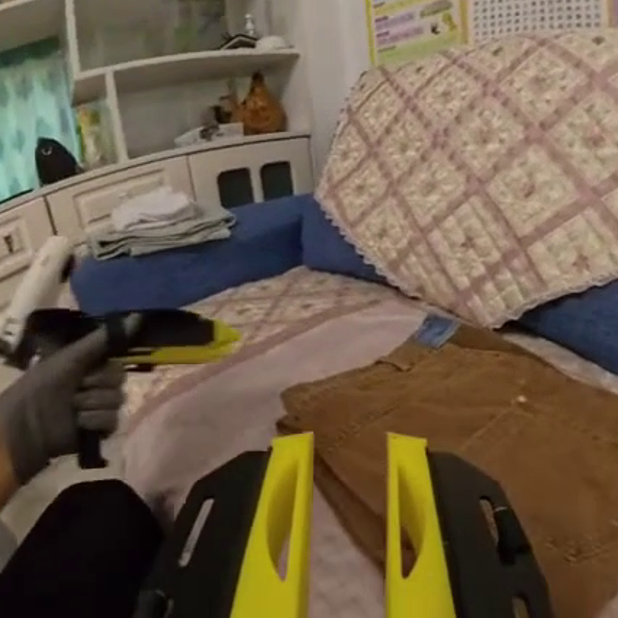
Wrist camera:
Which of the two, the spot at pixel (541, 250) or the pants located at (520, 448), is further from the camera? Farther: the spot at pixel (541, 250)
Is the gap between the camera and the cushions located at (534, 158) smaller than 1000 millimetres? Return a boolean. true
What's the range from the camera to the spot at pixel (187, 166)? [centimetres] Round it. The depth is 160 centimetres.
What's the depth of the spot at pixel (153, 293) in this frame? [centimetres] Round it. Approximately 121 centimetres.
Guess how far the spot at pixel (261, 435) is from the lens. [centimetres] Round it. 56 centimetres, roughly.
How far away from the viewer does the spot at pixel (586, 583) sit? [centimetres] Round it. Looks like 24 centimetres.
